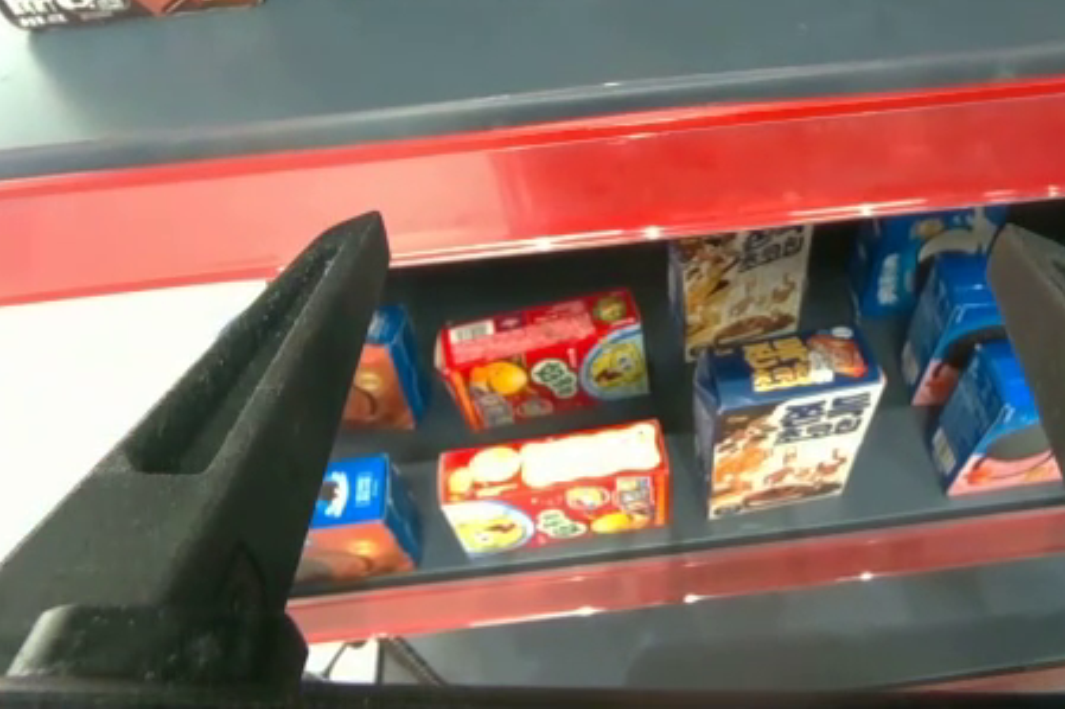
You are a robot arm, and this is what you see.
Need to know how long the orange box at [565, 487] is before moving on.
15.4 cm or so.
